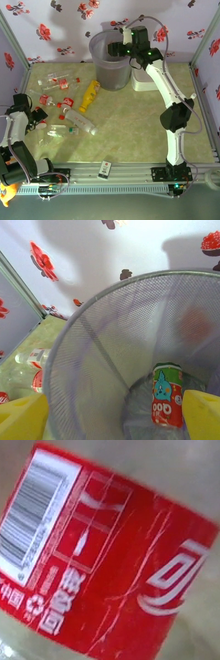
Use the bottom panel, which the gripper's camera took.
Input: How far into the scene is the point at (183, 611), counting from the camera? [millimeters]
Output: 187
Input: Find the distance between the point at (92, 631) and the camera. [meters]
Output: 0.112
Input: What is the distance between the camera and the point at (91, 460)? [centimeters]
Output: 10.9
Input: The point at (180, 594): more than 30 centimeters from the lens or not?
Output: No.
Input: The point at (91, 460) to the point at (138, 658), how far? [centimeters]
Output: 5.4
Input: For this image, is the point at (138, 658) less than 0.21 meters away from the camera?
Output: Yes.
